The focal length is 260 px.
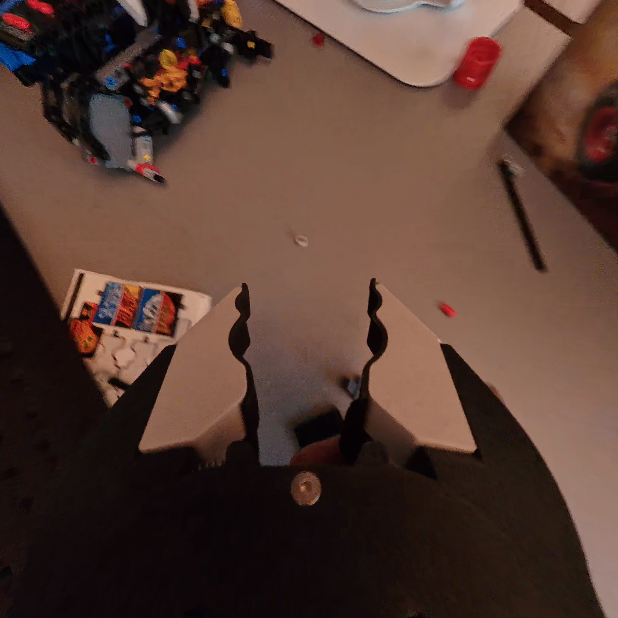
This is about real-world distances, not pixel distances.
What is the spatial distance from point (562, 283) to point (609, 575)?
0.574ft

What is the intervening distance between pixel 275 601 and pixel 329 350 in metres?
0.147

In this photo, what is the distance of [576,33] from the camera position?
0.520ft

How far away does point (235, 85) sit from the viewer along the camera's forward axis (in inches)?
9.45

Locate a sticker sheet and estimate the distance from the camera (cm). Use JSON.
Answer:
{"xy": [134, 314], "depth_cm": 19.1}

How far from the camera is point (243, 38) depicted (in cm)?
23.2

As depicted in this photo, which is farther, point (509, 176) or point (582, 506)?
point (509, 176)

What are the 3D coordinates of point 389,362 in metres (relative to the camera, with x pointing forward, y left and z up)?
(0.083, -0.026, -0.017)

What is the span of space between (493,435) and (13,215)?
1.122ft

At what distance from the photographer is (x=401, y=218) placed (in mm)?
205

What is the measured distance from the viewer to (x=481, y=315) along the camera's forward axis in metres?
0.185

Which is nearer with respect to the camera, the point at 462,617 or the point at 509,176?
the point at 462,617

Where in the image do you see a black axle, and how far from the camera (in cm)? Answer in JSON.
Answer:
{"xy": [521, 214], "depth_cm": 19.9}

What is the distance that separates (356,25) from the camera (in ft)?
0.817

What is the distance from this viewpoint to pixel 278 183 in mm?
215

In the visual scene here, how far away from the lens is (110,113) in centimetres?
18.2

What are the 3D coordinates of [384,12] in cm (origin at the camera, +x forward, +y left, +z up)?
(25.0, -7.3, 28.6)

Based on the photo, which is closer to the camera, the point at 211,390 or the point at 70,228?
the point at 211,390

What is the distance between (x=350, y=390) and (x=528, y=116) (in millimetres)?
249
